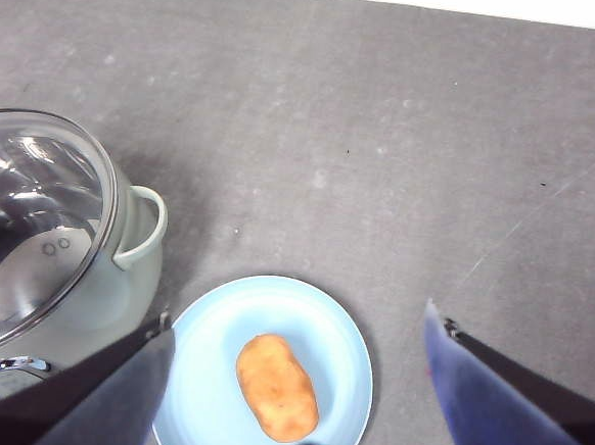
<question>Which object is more distant from the gripper's fingertips, the plate seen at (313, 320) or the potato?</question>
<answer>the plate</answer>
<question>In camera-relative terms, what left/right, up/down and forward/back movement carries the potato seen at (276, 387) to the position of the steamer seen at (120, 290)?</question>
<answer>129 mm left, 80 mm up and 3 mm forward</answer>
